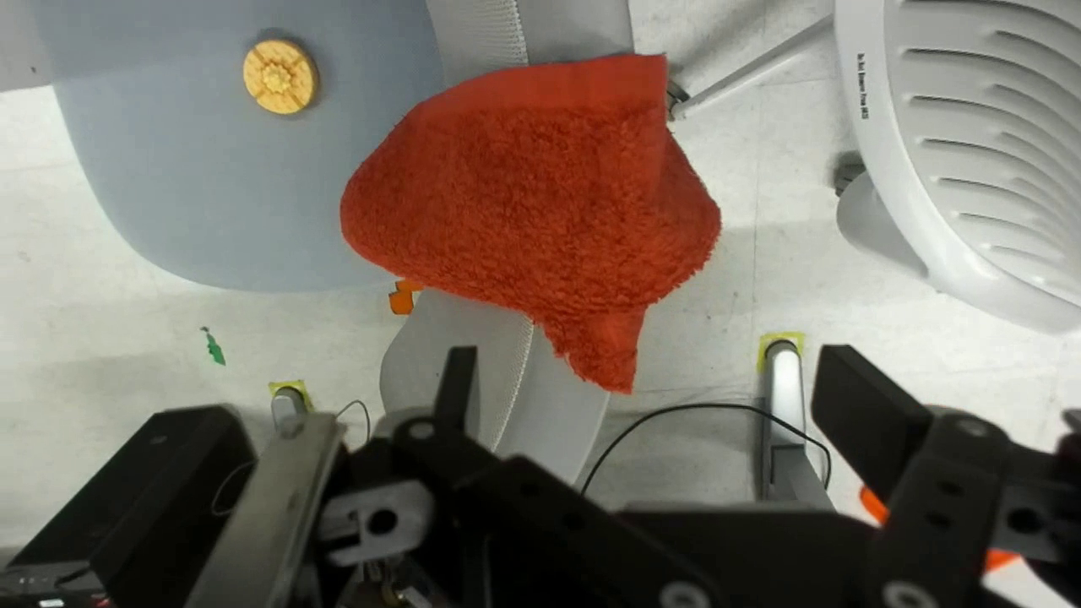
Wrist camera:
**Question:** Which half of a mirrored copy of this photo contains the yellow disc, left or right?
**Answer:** Right

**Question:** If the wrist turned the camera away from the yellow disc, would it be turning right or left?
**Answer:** Right

